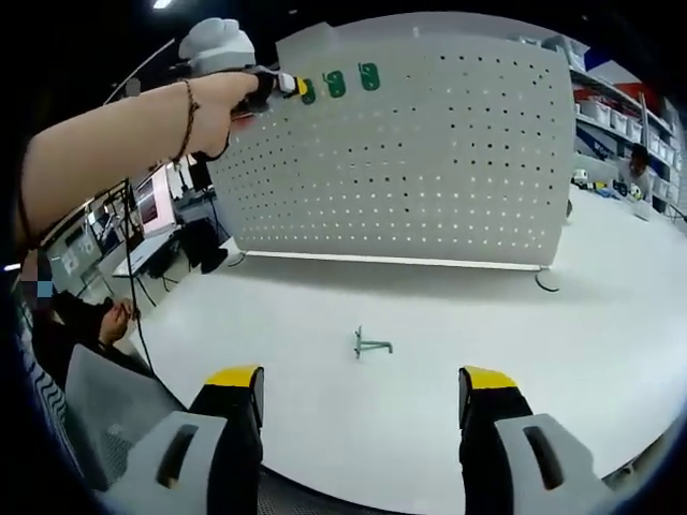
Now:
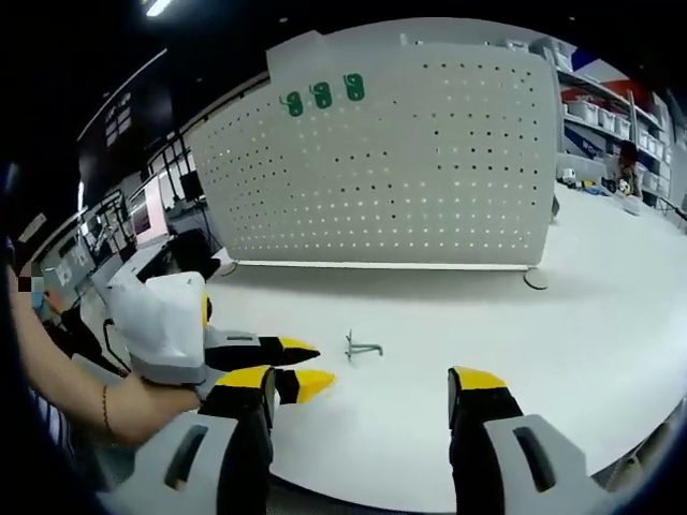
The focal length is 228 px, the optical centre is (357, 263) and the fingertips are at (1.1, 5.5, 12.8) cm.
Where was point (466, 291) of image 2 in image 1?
[478, 289]
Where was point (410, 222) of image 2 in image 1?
[424, 217]
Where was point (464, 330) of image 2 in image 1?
[475, 330]
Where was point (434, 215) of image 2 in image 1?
[448, 210]
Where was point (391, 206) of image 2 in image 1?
[404, 199]
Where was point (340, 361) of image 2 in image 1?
[348, 357]
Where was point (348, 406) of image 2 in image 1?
[354, 404]
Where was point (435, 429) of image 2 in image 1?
[442, 430]
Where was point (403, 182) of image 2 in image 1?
[417, 176]
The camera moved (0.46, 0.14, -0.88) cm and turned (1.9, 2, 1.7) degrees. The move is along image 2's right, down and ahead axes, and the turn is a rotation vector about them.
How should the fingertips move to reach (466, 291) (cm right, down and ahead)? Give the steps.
Same point in image 1: (478, 289)
Lens distortion: too large to triangulate
Estimated depth ≈ 32.7 cm
Right of the camera ≈ 17.2 cm
Down from the camera ≈ 4.3 cm
From the fingertips = (right, down, depth) - fingertips = (17.2, 4.3, 32.7) - (1.1, 5.5, 12.8) = (16.1, -1.2, 19.9) cm
Between the fingers? no
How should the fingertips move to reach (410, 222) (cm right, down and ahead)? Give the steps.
Same point in image 1: (424, 217)
Lens distortion: small
Without the rotation = (424, 217) rotated by (-1.9, -2, -1.7) degrees = (414, 223)
Disparity in x = 414 - 410 = 4 px, too small to triangulate
Estimated depth ≈ 35.6 cm
Right of the camera ≈ 8.6 cm
Down from the camera ≈ -6.7 cm
From the fingertips = (right, down, depth) - fingertips = (8.6, -6.7, 35.6) - (1.1, 5.5, 12.8) = (7.5, -12.2, 22.8) cm
Between the fingers? no
